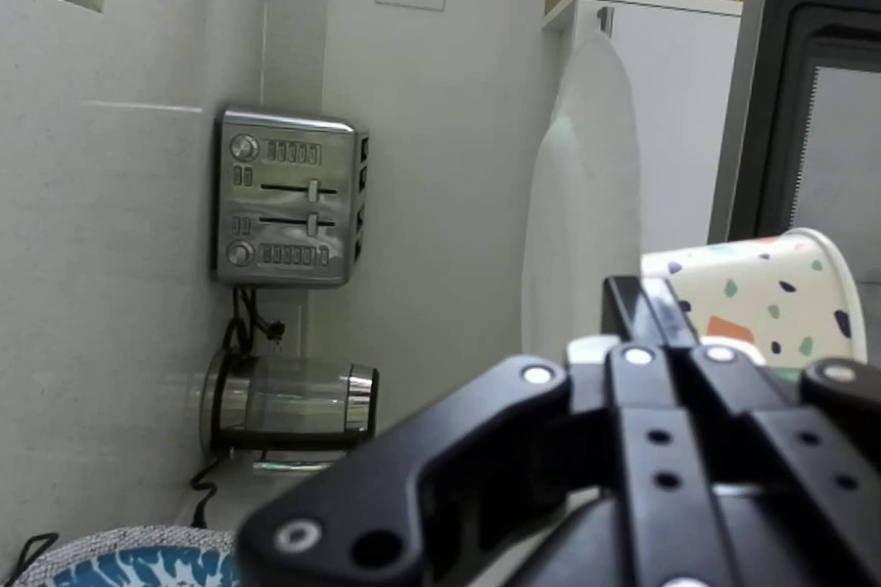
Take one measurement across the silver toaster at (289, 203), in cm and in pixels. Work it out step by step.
True size ≈ 24.0 cm
Edges: (286, 285), (294, 115)
Size in the image = √((294 - 286)² + (285 - 115)²) = 170 px
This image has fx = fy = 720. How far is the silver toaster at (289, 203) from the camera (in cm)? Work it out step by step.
Depth = focal length × true size / size in the image = 720 × 24.0 / 170 = 101.6 cm
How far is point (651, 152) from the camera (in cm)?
101.8
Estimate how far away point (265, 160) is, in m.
0.99
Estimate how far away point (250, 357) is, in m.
1.13
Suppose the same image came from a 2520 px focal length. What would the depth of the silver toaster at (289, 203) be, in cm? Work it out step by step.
Depth = focal length × true size / size in the image = 2520 × 24.0 / 170 = 355.8 cm
